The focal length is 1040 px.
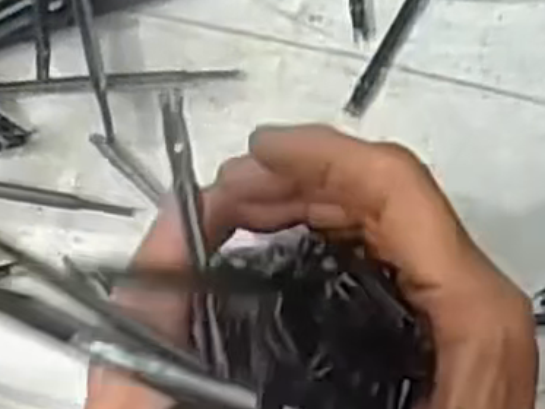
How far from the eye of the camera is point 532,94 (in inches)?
17.07

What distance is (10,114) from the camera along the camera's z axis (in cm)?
42.1

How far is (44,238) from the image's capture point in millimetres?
420

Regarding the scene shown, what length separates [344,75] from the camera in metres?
0.430

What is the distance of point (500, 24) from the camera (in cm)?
43.8

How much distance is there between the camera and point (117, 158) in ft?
1.396

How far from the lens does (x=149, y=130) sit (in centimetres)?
42.7

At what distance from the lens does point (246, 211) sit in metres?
0.311

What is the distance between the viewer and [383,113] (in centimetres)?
42.7
